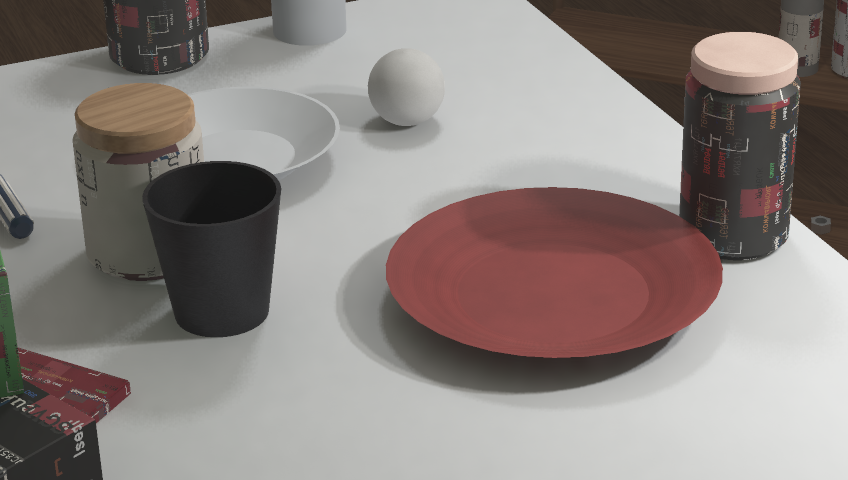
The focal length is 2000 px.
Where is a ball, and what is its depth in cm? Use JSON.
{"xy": [406, 87], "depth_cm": 143.6}
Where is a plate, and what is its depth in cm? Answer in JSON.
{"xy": [554, 272], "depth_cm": 127.5}
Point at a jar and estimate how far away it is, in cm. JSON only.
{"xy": [740, 142], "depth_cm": 124.3}
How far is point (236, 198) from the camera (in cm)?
124.8
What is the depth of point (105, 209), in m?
1.26
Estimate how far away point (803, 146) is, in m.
2.95
